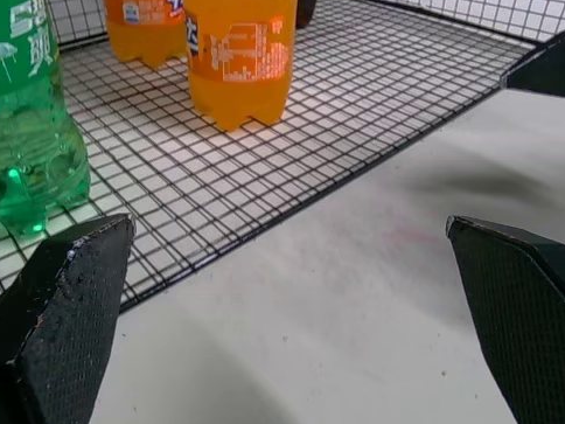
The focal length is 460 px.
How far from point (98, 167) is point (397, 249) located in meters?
0.156

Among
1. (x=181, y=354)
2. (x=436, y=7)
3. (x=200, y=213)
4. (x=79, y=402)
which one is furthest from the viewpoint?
(x=436, y=7)

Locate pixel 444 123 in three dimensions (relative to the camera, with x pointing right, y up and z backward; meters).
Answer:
(0.100, 0.055, -0.290)

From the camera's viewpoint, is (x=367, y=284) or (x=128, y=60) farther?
(x=128, y=60)

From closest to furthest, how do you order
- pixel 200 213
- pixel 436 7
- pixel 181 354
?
pixel 181 354 → pixel 200 213 → pixel 436 7

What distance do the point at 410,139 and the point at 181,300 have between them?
17.0 cm

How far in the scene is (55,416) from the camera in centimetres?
6.4

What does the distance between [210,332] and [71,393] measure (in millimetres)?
93

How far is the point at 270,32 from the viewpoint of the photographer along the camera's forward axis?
23.7cm

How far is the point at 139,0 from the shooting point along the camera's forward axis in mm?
300

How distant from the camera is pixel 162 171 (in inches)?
9.32

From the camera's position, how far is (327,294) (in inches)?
7.01

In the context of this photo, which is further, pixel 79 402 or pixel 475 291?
pixel 475 291

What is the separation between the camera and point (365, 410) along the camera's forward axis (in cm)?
14.2

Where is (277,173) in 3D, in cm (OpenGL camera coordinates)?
(-0.3, 2.0, -24.2)

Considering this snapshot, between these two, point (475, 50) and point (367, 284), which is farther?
point (475, 50)

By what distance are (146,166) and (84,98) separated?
9.7 cm

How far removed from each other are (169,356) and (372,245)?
0.316 ft

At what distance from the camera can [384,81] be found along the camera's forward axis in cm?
33.8

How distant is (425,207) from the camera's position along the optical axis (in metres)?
0.223

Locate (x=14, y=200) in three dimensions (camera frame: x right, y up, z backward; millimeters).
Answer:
(-114, 5, -188)

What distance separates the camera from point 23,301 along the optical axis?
0.062 meters
